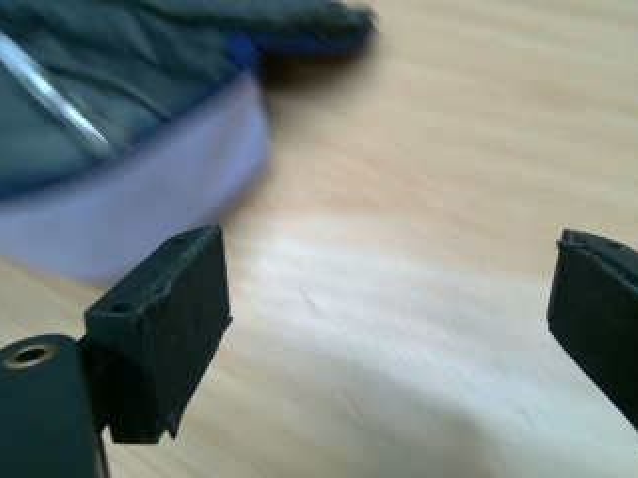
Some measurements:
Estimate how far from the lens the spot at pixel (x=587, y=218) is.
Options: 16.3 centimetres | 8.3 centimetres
16.3 centimetres
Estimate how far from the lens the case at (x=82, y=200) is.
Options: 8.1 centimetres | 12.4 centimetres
12.4 centimetres
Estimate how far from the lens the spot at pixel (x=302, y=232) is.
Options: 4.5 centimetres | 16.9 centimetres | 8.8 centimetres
16.9 centimetres
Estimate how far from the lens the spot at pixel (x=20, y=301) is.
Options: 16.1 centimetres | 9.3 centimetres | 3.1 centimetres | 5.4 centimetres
16.1 centimetres
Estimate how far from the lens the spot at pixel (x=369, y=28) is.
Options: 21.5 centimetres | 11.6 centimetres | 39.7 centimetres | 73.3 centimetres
21.5 centimetres
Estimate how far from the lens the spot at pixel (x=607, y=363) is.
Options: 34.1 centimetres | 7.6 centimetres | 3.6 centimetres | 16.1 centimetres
7.6 centimetres
